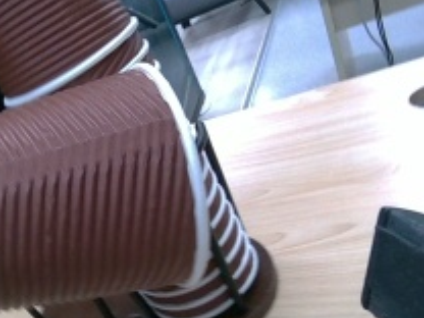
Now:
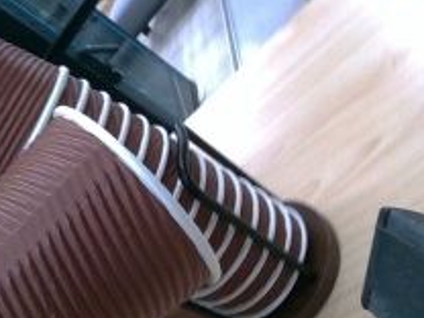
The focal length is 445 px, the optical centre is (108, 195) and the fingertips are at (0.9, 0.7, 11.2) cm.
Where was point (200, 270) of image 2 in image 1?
[186, 269]
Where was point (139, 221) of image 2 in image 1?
[166, 202]
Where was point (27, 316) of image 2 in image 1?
[26, 228]
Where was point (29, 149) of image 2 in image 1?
[94, 83]
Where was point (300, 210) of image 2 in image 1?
[259, 251]
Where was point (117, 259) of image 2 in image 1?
[129, 222]
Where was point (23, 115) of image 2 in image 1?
[82, 42]
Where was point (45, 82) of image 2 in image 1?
[115, 24]
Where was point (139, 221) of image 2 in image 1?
[167, 202]
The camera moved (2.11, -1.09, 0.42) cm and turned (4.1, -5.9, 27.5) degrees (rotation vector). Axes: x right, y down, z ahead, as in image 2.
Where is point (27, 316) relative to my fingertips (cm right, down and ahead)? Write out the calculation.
Same point in image 1: (26, 228)
Lens distortion: small
Corrected for the turn = (26, 228) rotated by (-4.1, 5.9, -27.5) degrees = (102, 282)
Shift in x = 102 - 27 = 75 px
Pixels from centre = 102 - 108 = -6 px
Depth = (focal length · move right - pixels from centre · move ahead) / shift = (445 · 2.11 - (-6) · 0.42) / 75 = (938.95 - (-2.52)) / 75 = 941.47 / 75 = 12.6 cm
Right of the camera = (x - centre x) · depth / focal length = (27 - 108) · 12.6 / 445 = -2.3 cm
Down from the camera = (y - centre y) · depth / focal length = (316 - 195) · 12.6 / 445 = 3.4 cm
From the fingertips = (right, down, depth) - fingertips = (-2.3, 3.4, 12.6) - (0.9, 0.7, 11.2) = (-3.2, 2.7, 1.4) cm
Would closing now pinch that exact spot? no
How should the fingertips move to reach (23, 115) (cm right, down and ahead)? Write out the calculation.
Same point in image 1: (82, 42)
Lens distortion: small
Corrected for the turn = (82, 42) rotated by (-4.1, 5.9, -27.5) degrees = (68, 94)
Shift in x = 68 - 23 = 45 px
Pixels from centre = 68 - 108 = -40 px
Depth = (focal length · move right - pixels from centre · move ahead) / shift = (445 · 2.11 - (-40) · 0.42) / 45 = (938.95 - (-16.8)) / 45 = 955.75 / 45 = 21.2 cm
Right of the camera = (x - centre x) · depth / focal length = (23 - 108) · 21.2 / 445 = -4.0 cm
Down from the camera = (y - centre y) · depth / focal length = (115 - 195) · 21.2 / 445 = -3.8 cm
From the fingertips = (right, down, depth) - fingertips = (-4.0, -3.8, 21.2) - (0.9, 0.7, 11.2) = (-4.9, -4.5, 10.0) cm
Would closing now pinch that exact spot? no
